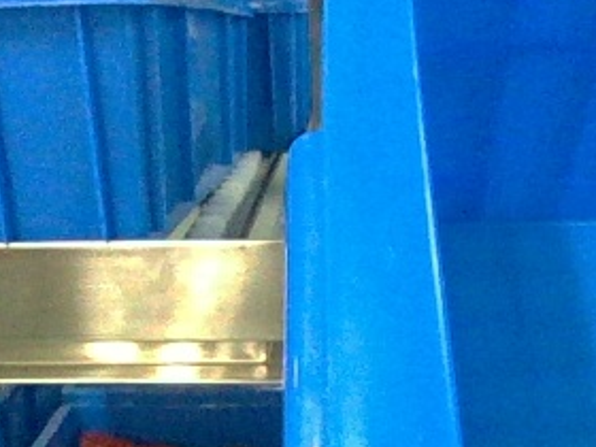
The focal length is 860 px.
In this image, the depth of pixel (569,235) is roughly 31.3 centimetres.
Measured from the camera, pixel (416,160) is 11.9 centimetres away.
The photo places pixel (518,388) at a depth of 27.5 centimetres.
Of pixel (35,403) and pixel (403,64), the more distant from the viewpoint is pixel (35,403).
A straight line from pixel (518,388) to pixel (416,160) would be 17.8 centimetres long.
